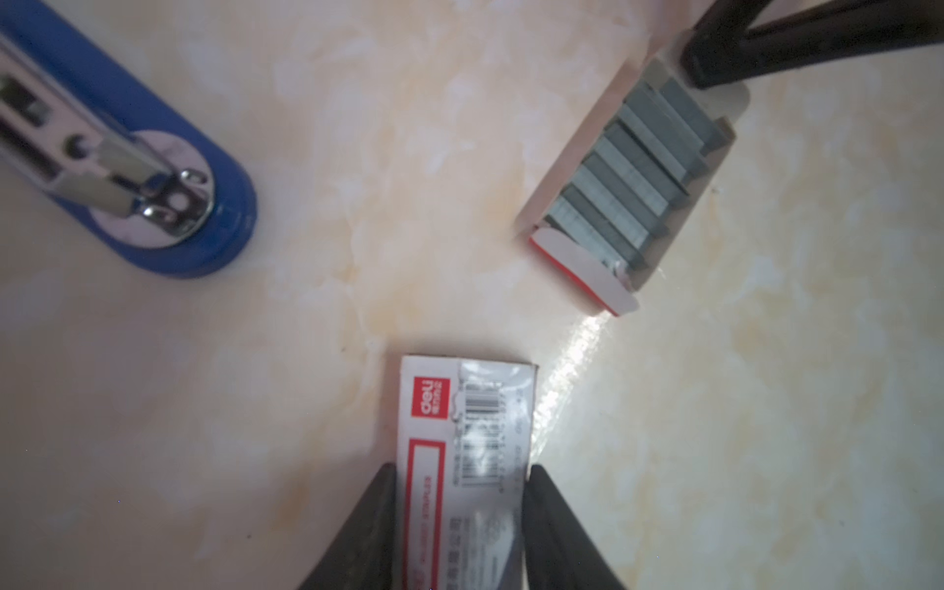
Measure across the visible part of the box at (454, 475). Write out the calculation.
Actual size ≈ 3.4 cm
Opposite edges: (397, 472), (524, 479)
Apparent size = √((524 - 397)² + (479 - 472)²) = 127 px
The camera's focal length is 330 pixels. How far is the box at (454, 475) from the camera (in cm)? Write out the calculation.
Distance = focal length · actual size / apparent size = 330 · 3.4 / 127 = 8.8 cm
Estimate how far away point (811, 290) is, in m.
0.125
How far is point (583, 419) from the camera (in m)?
0.108
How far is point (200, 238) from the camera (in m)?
0.087
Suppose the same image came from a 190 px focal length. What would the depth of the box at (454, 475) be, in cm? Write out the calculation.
Distance = focal length · actual size / apparent size = 190 · 3.4 / 127 = 5.1 cm
